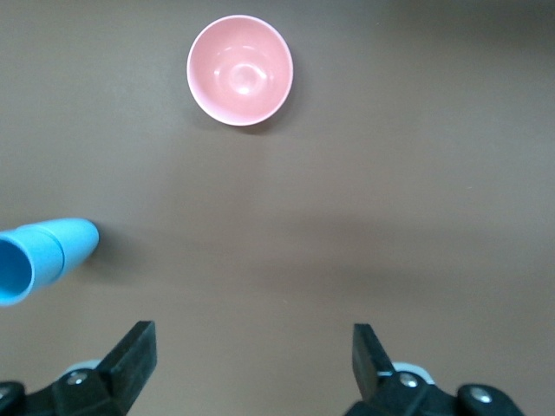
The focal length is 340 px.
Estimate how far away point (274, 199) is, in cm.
51.4
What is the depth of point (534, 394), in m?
0.575
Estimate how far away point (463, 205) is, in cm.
51.8
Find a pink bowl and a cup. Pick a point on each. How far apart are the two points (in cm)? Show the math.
Pink bowl: at (239, 62), depth ≈ 46.6 cm
Cup: at (39, 251), depth ≈ 38.1 cm
Offset across the image ≈ 33.5 cm
Depth offset = 46.6 - 38.1 = 8.5 cm
Distance = √(offset across the image² + depth offset²) = √(33.5² + 8.5²) = 34.6 cm
